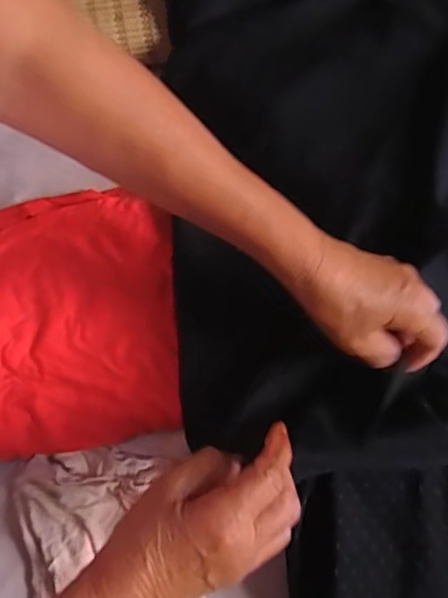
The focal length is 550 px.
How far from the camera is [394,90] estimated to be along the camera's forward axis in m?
0.387

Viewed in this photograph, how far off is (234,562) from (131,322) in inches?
8.67

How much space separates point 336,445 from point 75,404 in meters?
0.209

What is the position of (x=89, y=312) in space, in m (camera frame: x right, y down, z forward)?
(-0.110, 0.009, 0.469)

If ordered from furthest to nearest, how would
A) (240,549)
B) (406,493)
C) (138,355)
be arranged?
(138,355), (406,493), (240,549)

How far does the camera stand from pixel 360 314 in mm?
324

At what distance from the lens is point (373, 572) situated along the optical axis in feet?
1.271

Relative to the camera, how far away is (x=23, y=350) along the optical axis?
46.7 cm

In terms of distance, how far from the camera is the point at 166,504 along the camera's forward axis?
1.020ft

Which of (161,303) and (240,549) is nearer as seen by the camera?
(240,549)

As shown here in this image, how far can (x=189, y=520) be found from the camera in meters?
0.302

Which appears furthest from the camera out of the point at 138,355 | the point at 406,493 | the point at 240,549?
the point at 138,355

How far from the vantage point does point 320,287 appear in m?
0.318

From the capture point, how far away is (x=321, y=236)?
1.068ft

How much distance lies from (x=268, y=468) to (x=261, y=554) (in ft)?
0.158

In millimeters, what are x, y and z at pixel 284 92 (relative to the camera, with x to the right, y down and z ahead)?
(46, -159, 405)

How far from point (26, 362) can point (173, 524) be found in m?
0.219

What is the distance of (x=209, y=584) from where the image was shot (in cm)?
30.7

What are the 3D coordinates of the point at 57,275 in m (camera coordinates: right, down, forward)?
(-0.137, -0.022, 0.472)

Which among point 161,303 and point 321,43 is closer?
point 321,43

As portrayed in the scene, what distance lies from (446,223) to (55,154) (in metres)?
0.319

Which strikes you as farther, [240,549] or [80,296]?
[80,296]

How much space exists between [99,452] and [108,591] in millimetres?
163
